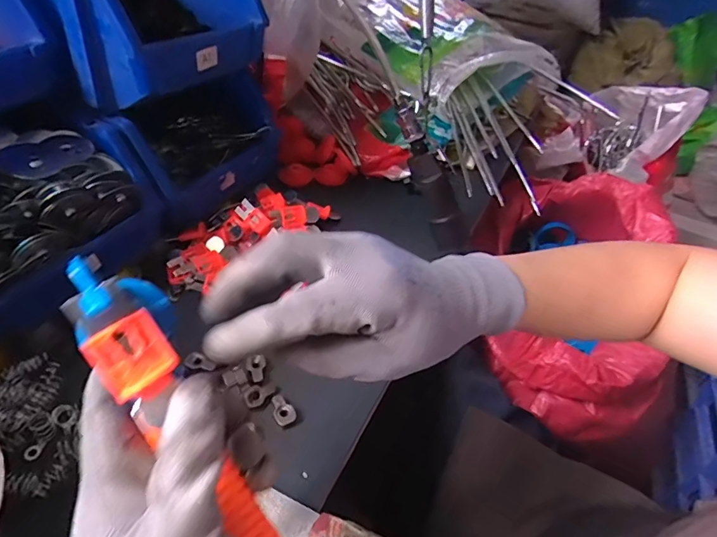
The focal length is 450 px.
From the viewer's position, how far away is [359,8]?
0.751 metres

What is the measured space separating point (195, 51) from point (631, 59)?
2.039 m

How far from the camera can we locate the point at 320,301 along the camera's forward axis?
200 millimetres

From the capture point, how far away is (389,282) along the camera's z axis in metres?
0.211

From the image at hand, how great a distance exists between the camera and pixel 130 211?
0.469 meters

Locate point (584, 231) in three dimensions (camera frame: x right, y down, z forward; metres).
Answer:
(0.403, -0.066, 0.809)

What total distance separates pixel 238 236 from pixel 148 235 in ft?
0.328

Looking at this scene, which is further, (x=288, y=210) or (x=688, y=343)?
(x=288, y=210)

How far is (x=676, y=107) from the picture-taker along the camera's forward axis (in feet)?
3.523

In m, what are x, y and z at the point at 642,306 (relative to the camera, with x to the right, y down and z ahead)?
(0.203, 0.027, 0.324)

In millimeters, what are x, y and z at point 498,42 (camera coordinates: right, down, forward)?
(226, -366, 737)

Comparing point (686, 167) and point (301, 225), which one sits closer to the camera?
point (301, 225)

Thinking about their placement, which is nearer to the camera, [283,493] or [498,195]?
[283,493]

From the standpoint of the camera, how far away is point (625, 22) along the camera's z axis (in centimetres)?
204.8

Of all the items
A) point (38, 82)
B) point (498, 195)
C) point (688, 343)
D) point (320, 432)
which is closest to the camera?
point (688, 343)

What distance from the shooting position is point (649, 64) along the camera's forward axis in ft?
5.928

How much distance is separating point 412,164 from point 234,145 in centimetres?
24.7

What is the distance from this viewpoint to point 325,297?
7.95 inches

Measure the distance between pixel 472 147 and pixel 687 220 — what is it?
168.0 cm

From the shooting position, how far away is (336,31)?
751mm

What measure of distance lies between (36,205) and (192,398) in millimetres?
335

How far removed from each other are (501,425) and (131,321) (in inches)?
17.64

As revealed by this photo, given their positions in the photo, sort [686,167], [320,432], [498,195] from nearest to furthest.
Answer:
[320,432], [498,195], [686,167]
